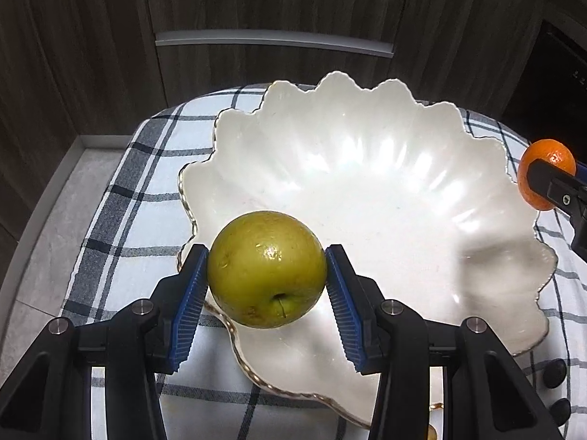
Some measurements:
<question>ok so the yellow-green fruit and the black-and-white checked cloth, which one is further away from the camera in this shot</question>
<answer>The black-and-white checked cloth</answer>
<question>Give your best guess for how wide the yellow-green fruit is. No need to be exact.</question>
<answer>5 cm</answer>
